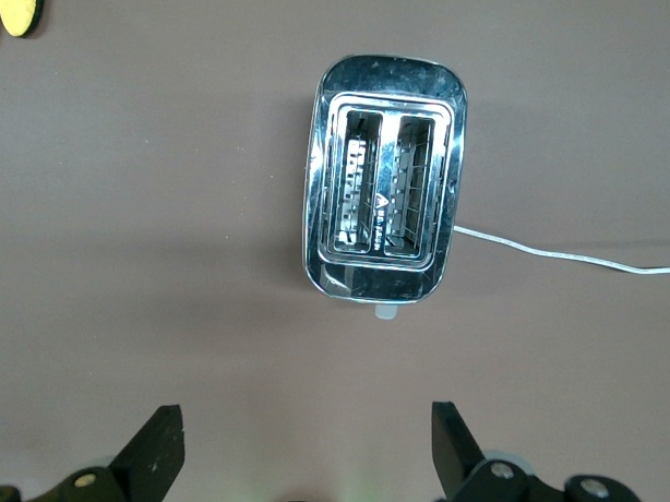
Question: What's the distance between the surface at <384, 485> and the surface at <666, 447>?
Answer: 17.8 inches.

Question: Out of the surface at <338, 48> and the surface at <354, 475>, which one is the farther away?
Answer: The surface at <354, 475>.

Question: which is deeper the surface at <355, 222> or the surface at <666, 447>
Answer: The surface at <666, 447>.

Question: Give me the range from the camera to the surface at <534, 194>.
Answer: 23.7 inches.

Question: Compute the depth of the surface at <384, 485> in camera coordinates.
Answer: 26.7 inches.

Question: Give me the range from the camera to the surface at <42, 307>.
Answer: 24.8 inches.

